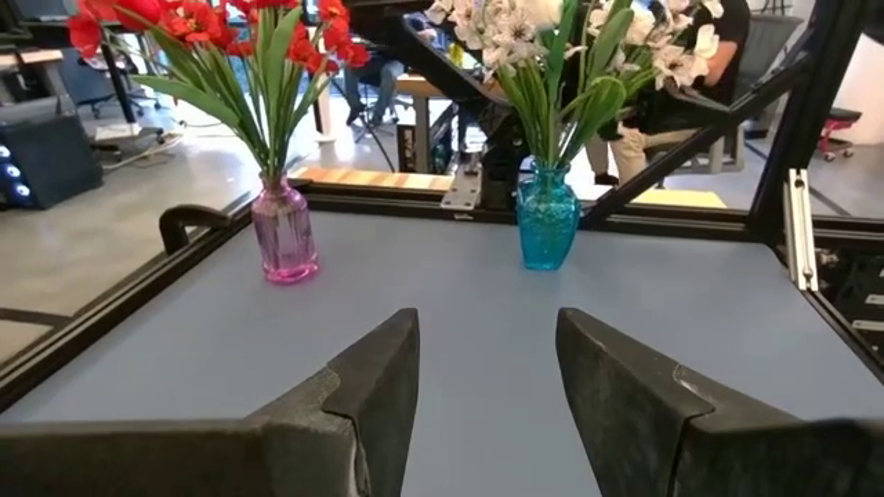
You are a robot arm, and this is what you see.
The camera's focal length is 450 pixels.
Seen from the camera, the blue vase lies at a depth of 19.6 inches.
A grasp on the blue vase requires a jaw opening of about 2.7 inches.
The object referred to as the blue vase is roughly 4.7 inches long.
